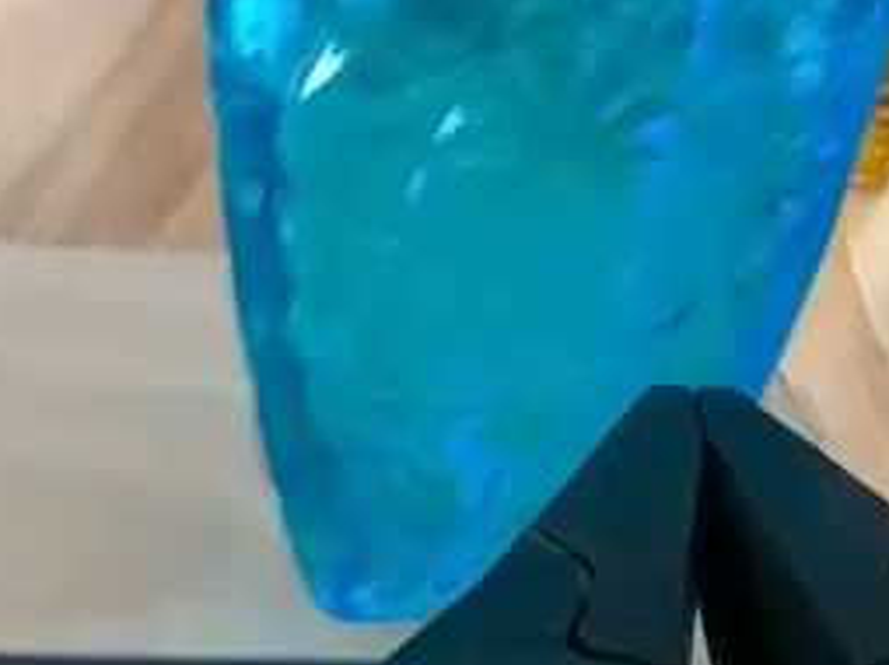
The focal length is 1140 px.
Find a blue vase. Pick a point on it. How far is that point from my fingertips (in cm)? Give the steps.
Where the fingertips would meet: at (707, 438), depth ≈ 11.0 cm
Blue vase: at (547, 57), depth ≈ 10.2 cm
Forward = object depth - fingertip depth = 10.2 - 11.0 = -0.8 cm
Right of the fingertips ≈ -1.5 cm
Down from the fingertips ≈ -3.5 cm
Straight-line distance = sqrt(forward^2 + right^2 + down^2) = sqrt((-0.8)^2 + (-1.5)^2 + (-3.5)^2) = 3.9 cm
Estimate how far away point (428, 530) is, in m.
0.127
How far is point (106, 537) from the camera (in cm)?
15.1
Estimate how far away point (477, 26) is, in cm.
10.0
